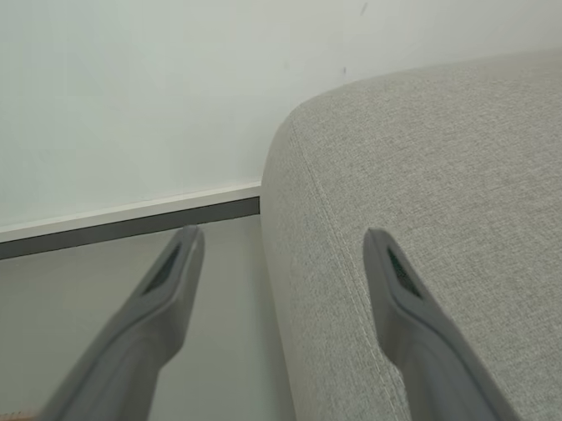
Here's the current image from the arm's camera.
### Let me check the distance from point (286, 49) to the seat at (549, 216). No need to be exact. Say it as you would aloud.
Nineteen inches

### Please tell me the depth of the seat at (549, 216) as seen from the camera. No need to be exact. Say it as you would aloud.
Eight inches

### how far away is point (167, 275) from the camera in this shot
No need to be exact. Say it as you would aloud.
Four inches

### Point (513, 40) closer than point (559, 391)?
No

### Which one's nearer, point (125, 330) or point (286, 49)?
Point (125, 330)

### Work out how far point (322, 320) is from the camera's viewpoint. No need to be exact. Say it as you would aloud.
Nine inches

